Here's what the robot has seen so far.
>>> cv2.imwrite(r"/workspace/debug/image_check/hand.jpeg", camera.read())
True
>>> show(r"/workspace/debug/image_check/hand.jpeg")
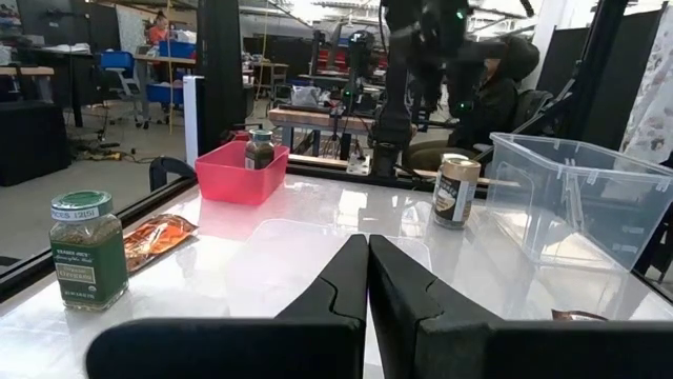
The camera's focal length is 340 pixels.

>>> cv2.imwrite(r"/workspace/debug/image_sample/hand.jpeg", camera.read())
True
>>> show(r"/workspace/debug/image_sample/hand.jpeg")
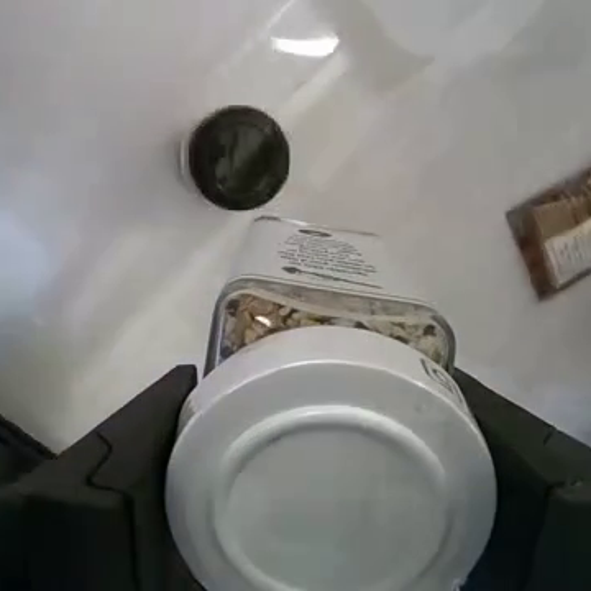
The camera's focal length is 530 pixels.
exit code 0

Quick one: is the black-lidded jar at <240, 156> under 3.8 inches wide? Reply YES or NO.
YES.

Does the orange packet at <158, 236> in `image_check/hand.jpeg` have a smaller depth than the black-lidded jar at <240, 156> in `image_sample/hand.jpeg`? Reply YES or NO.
NO.

